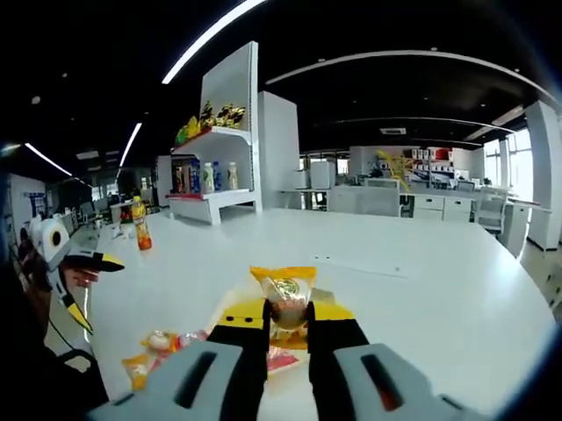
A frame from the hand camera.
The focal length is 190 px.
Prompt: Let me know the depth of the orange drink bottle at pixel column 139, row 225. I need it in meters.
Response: 0.548

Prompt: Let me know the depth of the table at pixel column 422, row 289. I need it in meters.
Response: 0.291

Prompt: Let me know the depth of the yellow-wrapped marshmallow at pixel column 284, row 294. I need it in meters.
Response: 0.101

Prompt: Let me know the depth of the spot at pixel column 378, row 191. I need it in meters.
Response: 0.998

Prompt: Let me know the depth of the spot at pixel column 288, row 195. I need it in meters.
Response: 3.148

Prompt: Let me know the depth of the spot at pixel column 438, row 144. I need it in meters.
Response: 4.635

